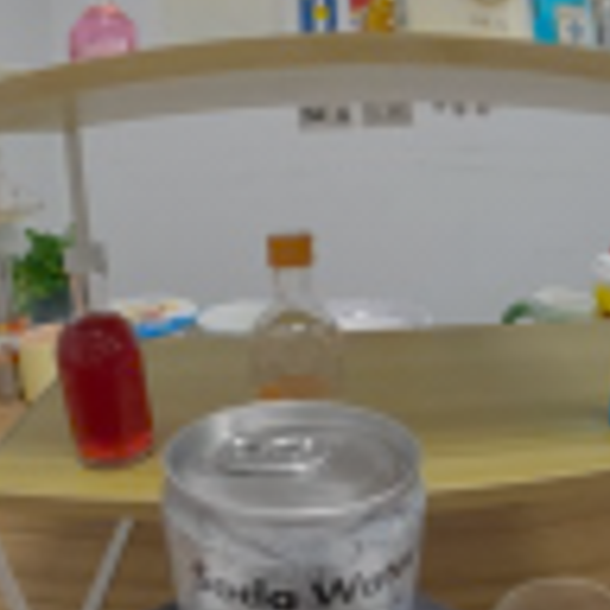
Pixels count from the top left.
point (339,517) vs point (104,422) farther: point (104,422)
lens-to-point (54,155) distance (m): 1.900
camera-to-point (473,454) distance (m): 0.234
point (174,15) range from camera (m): 0.178
